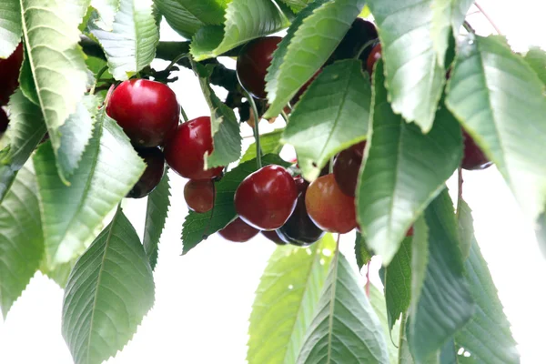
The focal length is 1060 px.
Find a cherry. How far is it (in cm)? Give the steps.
Location: (145, 111)
Edges: (115, 89), (173, 131)
Span in the image = √((173 - 115)² + (131 - 89)²) = 72 px
Actual span ≈ 2.8 cm
Distance from the camera = focal length · actual span / span in the image = 1060 · 2.8 / 72 = 41.2 cm
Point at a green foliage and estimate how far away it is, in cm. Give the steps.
Location: (329, 116)
Edges: (302, 175), (359, 62)
Span in the image = √((359 - 302)² + (175 - 62)²) = 127 px
Actual span ≈ 4.1 cm
Distance from the camera = focal length · actual span / span in the image = 1060 · 4.1 / 127 = 34.2 cm
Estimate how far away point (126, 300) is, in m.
0.45
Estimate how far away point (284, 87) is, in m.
0.34
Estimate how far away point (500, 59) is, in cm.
33.1
